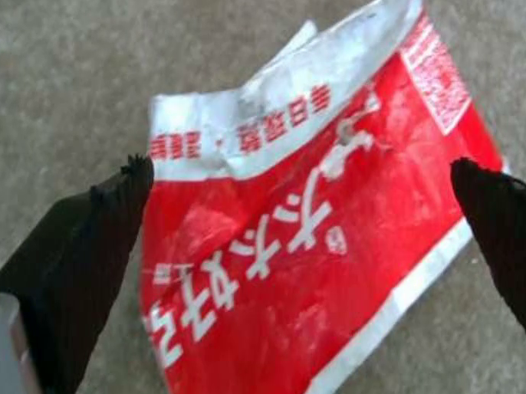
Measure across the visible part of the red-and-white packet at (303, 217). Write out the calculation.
Actual span ≈ 15.0 cm
Edge pixels: (140, 302), (483, 125)
Span in the image = √((483 - 140)² + (302 - 125)²) = 386 px
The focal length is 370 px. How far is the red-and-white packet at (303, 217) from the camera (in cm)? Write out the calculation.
Depth = focal length · actual span / span in the image = 370 · 15.0 / 386 = 14.4 cm
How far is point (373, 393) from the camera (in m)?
0.144
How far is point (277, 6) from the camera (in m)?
0.189
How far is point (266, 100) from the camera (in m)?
0.113
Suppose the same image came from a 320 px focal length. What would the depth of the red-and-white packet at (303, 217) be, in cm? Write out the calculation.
Depth = focal length · actual span / span in the image = 320 · 15.0 / 386 = 12.4 cm
